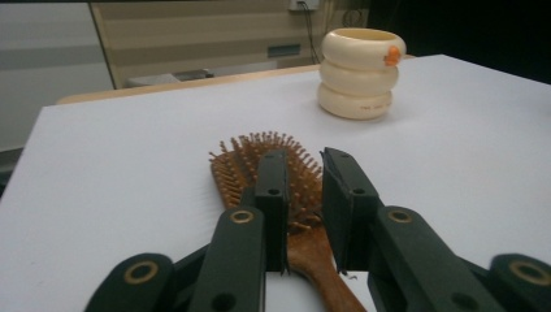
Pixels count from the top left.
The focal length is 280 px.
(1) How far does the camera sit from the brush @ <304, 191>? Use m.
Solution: 0.202 m or so.
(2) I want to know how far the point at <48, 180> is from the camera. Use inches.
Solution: 9.9 in.
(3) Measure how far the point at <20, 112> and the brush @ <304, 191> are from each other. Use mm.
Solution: I'd say 1465 mm.
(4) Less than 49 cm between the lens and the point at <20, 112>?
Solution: No
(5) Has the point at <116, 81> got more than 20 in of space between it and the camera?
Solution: Yes
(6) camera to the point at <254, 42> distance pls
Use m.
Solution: 1.516 m.
